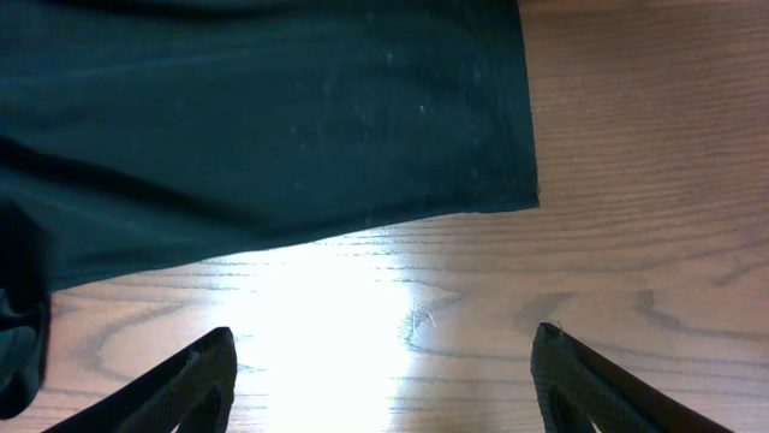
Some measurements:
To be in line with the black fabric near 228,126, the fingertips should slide 96 mm left.
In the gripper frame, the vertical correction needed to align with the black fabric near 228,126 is 20 mm up.
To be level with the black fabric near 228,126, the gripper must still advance 171 mm.
